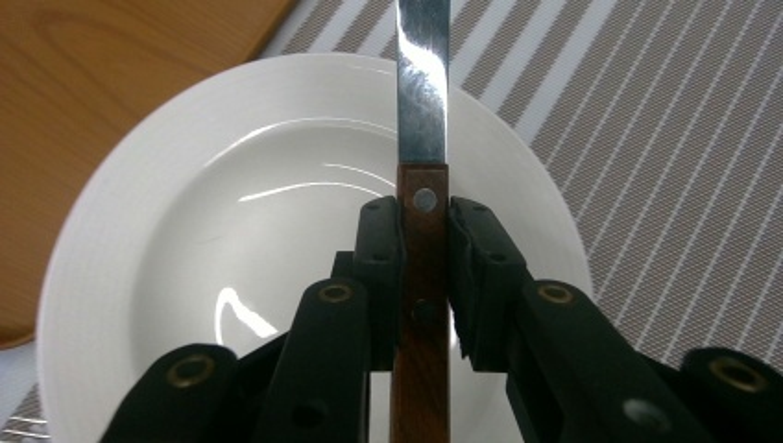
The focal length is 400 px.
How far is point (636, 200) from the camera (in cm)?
19.4
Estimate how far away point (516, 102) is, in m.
0.203
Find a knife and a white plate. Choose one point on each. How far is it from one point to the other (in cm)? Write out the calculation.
Knife: at (420, 373), depth ~ 9.3 cm
White plate: at (211, 224), depth ~ 18.3 cm
Offset in the image plane ~ 9.5 cm
Depth offset = 18.3 - 9.3 = 9.0 cm
Straight-line distance = sqrt(offset in the image plane**2 + depth offset**2) = sqrt(9.5**2 + 9.0**2) = 13.1 cm
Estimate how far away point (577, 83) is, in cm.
20.4
